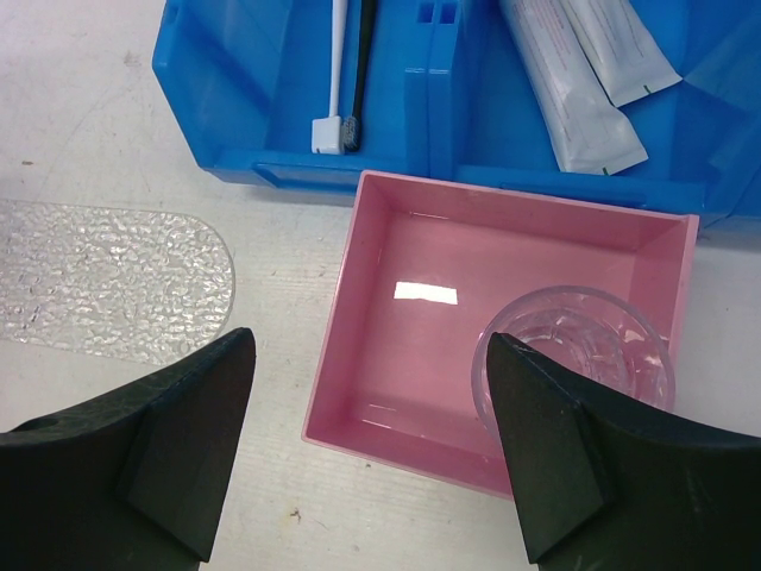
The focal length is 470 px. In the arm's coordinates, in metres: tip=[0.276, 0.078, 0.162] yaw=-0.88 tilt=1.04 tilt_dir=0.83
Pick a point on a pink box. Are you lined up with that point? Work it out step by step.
Pink box: at (440, 255)
Where the gripper would land if it went straight down: (429, 351)
Error right in the picture: about 0.009 m
Error up in the picture: about 0.063 m
Picture right, in the arm's axes = (cos(yaw), sin(yaw)) = (cos(-0.88), sin(-0.88)) = (0.637, -0.771)
Picture up, in the arm's axes = (-sin(yaw), cos(yaw)) = (0.771, 0.637)
Move = error right * picture right + error up * picture up = 0.009 * (0.637, -0.771) + 0.063 * (0.771, 0.637) = (0.054, 0.033) m
Goal = tip + move = (0.276, 0.078) + (0.054, 0.033) = (0.330, 0.111) m
Distance to move = sqrt(0.054^2 + 0.033^2) = 0.063 m
Lined up (within 0.02 m)? 0.063 >= 0.02, so no
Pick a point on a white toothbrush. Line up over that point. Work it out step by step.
White toothbrush: at (326, 130)
Where the gripper would land if it went straight down: (429, 351)
Error right in the picture: about -0.066 m
Error up in the picture: about 0.151 m
Picture right, in the arm's axes = (cos(yaw), sin(yaw)) = (cos(-0.88), sin(-0.88)) = (0.637, -0.771)
Picture up, in the arm's axes = (-sin(yaw), cos(yaw)) = (0.771, 0.637)
Move = error right * picture right + error up * picture up = -0.066 * (0.637, -0.771) + 0.151 * (0.771, 0.637) = (0.074, 0.147) m
Goal = tip + move = (0.276, 0.078) + (0.074, 0.147) = (0.350, 0.225) m
Distance to move = sqrt(0.074^2 + 0.147^2) = 0.165 m
Lined up before moving (within 0.02 m)? 0.165 >= 0.02, so no
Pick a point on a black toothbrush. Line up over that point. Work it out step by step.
Black toothbrush: at (352, 125)
Where the gripper would land if it went straight down: (429, 351)
Error right in the picture: about -0.048 m
Error up in the picture: about 0.154 m
Picture right, in the arm's axes = (cos(yaw), sin(yaw)) = (cos(-0.88), sin(-0.88)) = (0.637, -0.771)
Picture up, in the arm's axes = (-sin(yaw), cos(yaw)) = (0.771, 0.637)
Move = error right * picture right + error up * picture up = -0.048 * (0.637, -0.771) + 0.154 * (0.771, 0.637) = (0.088, 0.135) m
Goal = tip + move = (0.276, 0.078) + (0.088, 0.135) = (0.364, 0.213) m
Distance to move = sqrt(0.088^2 + 0.135^2) = 0.161 m
Lined up before moving (within 0.02 m)? 0.161 >= 0.02, so no
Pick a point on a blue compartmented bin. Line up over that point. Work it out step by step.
Blue compartmented bin: at (241, 66)
Where the gripper would land if it went straight down: (429, 351)
Error right in the picture: about -0.115 m
Error up in the picture: about 0.187 m
Picture right, in the arm's axes = (cos(yaw), sin(yaw)) = (cos(-0.88), sin(-0.88)) = (0.637, -0.771)
Picture up, in the arm's axes = (-sin(yaw), cos(yaw)) = (0.771, 0.637)
Move = error right * picture right + error up * picture up = -0.115 * (0.637, -0.771) + 0.187 * (0.771, 0.637) = (0.071, 0.208) m
Goal = tip + move = (0.276, 0.078) + (0.071, 0.208) = (0.347, 0.286) m
Distance to move = sqrt(0.071^2 + 0.208^2) = 0.220 m
Lined up before moving (within 0.02 m)? 0.220 >= 0.02, so no
